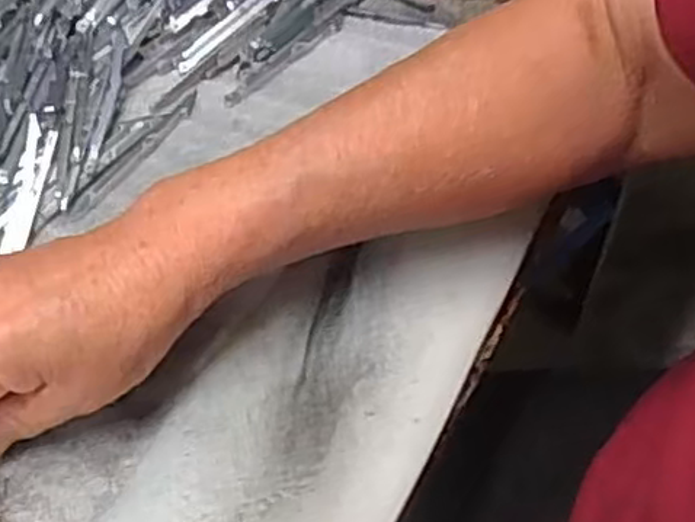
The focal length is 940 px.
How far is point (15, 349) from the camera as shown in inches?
11.65

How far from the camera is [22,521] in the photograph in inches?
12.93

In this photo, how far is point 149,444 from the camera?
345 mm

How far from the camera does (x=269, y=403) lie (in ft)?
1.166

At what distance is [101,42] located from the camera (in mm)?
483

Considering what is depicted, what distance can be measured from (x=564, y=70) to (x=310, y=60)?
0.610 ft

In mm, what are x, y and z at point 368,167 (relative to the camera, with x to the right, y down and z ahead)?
(6, -32, 341)

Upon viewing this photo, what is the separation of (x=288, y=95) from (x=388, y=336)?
16.0 centimetres

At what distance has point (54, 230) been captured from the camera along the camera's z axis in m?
0.425

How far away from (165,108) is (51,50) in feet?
0.220

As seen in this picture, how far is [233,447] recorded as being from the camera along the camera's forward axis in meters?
0.342

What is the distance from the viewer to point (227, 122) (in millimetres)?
466

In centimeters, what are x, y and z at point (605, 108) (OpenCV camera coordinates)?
(8.9, -5.2, 35.1)

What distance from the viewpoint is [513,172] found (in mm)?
353

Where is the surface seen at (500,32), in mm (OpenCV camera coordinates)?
(52, -79, 349)
